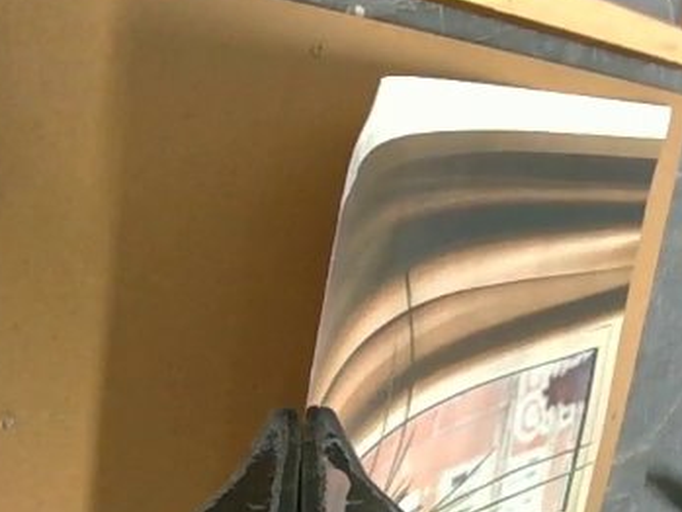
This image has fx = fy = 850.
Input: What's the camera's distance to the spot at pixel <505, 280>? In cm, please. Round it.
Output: 37
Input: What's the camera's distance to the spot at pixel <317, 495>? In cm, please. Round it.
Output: 10
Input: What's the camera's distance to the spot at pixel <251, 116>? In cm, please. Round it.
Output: 26
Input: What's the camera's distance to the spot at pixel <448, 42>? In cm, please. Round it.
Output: 31
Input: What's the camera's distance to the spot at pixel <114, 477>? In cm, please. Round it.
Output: 25
